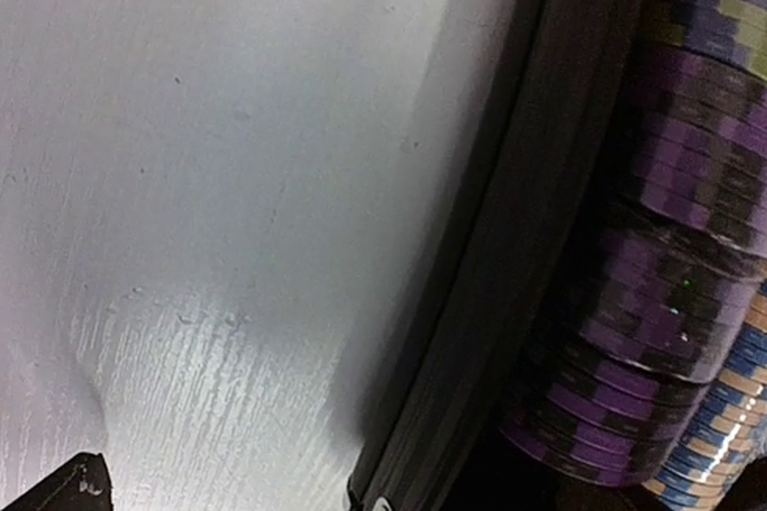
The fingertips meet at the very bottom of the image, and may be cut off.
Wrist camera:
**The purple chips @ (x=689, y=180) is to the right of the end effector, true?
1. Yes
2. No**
1. Yes

